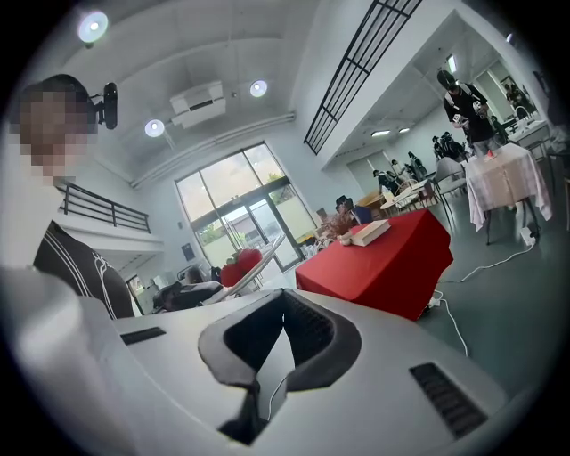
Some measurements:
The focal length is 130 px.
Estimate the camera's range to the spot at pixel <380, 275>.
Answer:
Estimated at 15.4 in.
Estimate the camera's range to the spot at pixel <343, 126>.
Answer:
Estimated at 110.5 in.
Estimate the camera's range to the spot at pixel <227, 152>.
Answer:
Estimated at 162.1 in.
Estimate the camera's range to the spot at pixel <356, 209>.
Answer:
Estimated at 81.4 in.
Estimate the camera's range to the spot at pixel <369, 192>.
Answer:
Estimated at 183.3 in.
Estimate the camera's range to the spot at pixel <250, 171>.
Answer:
Estimated at 168.9 in.
